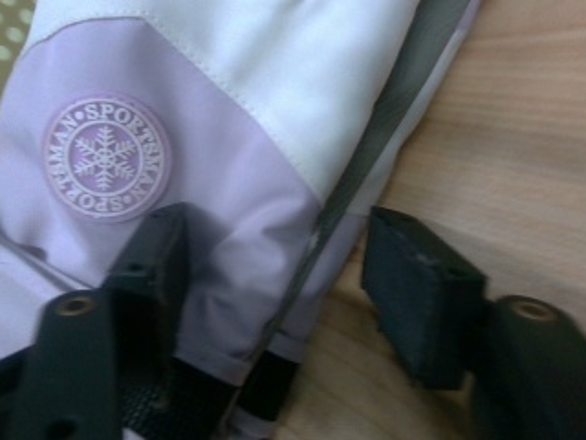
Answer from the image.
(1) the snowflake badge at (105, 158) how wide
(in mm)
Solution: 32 mm
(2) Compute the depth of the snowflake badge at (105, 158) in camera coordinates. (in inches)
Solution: 3.9 in
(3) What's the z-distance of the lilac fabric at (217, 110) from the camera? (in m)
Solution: 0.099 m
